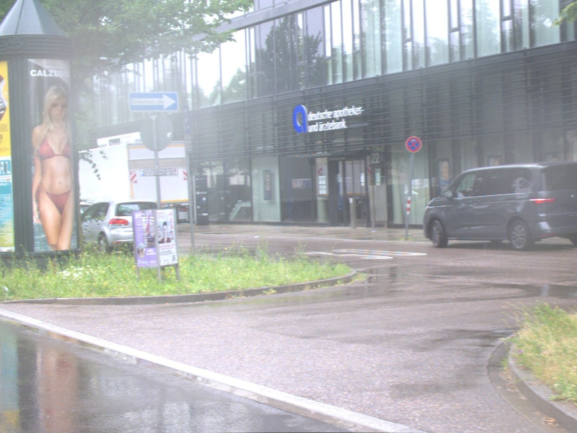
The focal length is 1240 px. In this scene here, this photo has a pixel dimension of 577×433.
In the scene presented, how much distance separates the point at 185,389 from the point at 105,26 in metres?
20.4

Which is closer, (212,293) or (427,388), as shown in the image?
(427,388)

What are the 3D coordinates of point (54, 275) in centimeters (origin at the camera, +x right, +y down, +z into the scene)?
(-383, 95, 2033)

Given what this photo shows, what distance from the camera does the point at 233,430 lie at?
822 cm

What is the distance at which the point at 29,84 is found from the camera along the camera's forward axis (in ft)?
72.4

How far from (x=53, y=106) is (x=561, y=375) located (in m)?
14.6

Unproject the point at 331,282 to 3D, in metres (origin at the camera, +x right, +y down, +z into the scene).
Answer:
(0.69, 1.06, 19.93)

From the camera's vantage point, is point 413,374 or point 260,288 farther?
point 260,288

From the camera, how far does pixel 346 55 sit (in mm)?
44069

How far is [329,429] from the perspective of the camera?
835 centimetres

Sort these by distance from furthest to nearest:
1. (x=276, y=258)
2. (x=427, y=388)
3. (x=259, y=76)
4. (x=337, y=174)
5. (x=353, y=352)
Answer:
(x=337, y=174) → (x=276, y=258) → (x=259, y=76) → (x=353, y=352) → (x=427, y=388)

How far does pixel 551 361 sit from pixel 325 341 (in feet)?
12.2

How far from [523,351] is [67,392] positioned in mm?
12373

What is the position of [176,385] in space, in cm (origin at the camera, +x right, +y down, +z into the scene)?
(-93, 140, 1030)

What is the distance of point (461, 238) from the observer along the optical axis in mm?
29119

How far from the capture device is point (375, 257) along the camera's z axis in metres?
27.6

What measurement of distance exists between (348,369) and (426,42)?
29.4 m

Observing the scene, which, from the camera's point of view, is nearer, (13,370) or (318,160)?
(13,370)

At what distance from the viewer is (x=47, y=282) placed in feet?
60.1

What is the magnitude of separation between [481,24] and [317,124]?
362 inches

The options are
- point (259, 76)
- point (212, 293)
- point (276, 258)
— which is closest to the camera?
point (212, 293)

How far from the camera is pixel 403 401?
9124 millimetres

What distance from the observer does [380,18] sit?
41983 mm
